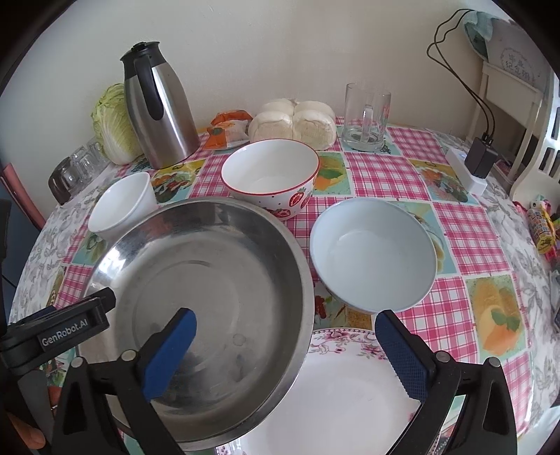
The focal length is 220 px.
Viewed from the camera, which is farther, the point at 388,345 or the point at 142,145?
the point at 142,145

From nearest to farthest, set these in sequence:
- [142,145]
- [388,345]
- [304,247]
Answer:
[388,345]
[304,247]
[142,145]

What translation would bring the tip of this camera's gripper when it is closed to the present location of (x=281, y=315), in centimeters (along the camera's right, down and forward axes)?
(-0.3, 1.5, 2.7)

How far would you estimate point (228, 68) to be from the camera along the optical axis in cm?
36.9

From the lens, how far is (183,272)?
0.195m

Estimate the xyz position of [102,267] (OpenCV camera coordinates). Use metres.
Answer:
(-0.198, 0.022, 0.172)

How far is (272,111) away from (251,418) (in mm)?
394

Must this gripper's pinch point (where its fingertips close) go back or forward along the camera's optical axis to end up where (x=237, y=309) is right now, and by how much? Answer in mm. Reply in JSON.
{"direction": "forward", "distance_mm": 39}

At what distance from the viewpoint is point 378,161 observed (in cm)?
31.6

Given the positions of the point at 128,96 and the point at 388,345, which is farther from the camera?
the point at 128,96

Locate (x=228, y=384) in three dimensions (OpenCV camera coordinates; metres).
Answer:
(-0.041, 0.102, 0.132)

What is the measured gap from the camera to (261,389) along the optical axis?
0.388 feet

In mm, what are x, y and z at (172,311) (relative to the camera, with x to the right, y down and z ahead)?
(-102, 59, 171)

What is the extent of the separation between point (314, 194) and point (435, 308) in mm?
206

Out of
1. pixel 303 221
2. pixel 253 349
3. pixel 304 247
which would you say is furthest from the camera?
pixel 303 221

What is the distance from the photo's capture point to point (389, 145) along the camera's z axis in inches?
14.04

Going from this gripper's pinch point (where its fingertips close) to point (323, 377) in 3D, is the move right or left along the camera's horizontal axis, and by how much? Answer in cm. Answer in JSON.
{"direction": "right", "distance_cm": 3.1}

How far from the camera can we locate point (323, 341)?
0.512ft

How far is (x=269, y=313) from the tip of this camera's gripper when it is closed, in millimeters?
39

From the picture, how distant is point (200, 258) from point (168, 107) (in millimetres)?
308

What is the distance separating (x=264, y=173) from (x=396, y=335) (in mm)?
261

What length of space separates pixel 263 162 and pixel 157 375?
269 millimetres

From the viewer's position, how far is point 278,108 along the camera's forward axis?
0.319 metres

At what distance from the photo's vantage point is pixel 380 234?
0.202 metres

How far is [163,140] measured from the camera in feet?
1.087

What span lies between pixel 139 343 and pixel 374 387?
212 mm

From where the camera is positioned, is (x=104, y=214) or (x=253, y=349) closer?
(x=253, y=349)
